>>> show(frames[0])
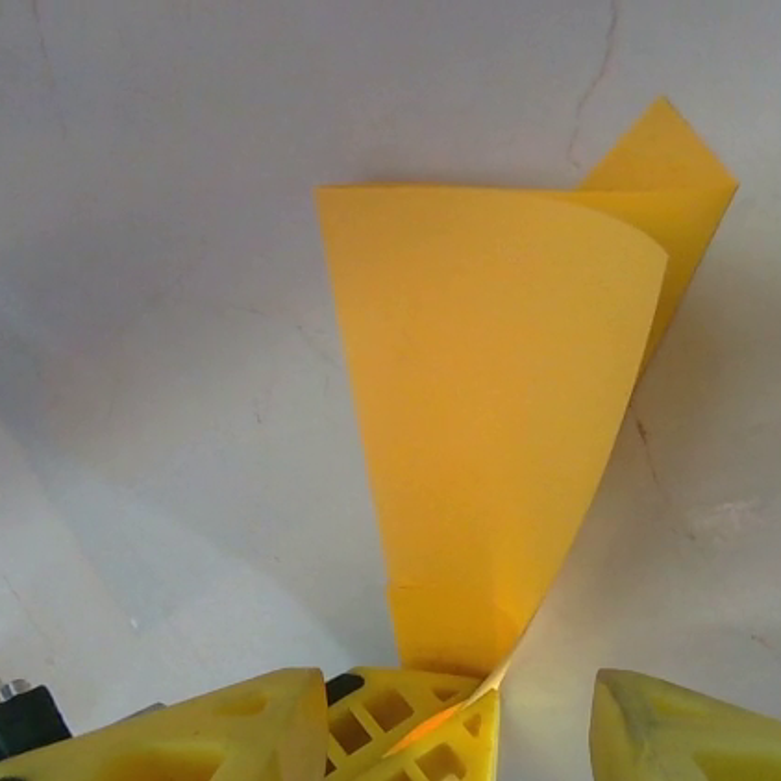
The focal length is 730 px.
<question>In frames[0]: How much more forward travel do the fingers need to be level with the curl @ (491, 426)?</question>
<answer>7.5 centimetres</answer>
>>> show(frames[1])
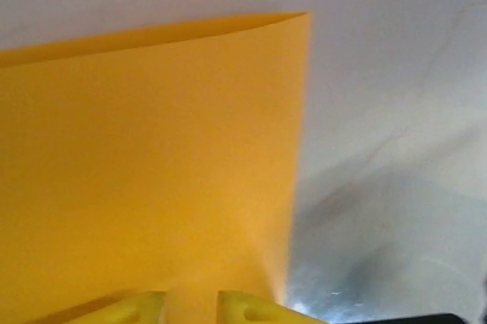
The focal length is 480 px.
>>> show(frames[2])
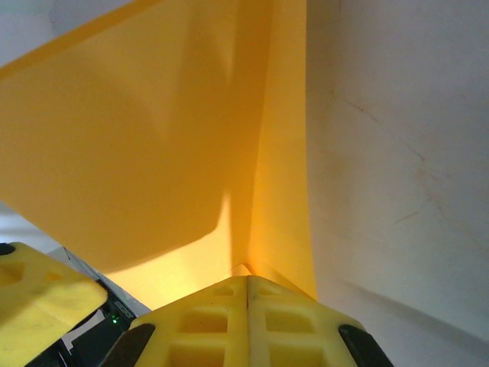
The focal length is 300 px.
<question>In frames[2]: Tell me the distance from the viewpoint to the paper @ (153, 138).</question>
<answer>8.5 centimetres</answer>
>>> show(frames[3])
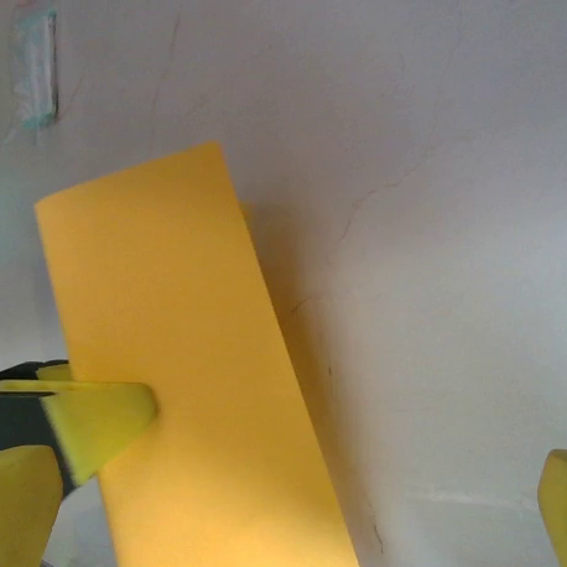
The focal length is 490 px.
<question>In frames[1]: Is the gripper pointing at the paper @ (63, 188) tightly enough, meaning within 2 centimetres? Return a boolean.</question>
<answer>False</answer>
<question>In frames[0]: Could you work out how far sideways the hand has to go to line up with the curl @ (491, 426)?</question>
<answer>Right: 0.7 centimetres</answer>
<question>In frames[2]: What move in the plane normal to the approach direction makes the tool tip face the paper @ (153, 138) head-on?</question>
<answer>Left: 2.7 centimetres and up: 4.6 centimetres</answer>
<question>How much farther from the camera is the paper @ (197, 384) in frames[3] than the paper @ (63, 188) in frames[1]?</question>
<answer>10.8 centimetres</answer>
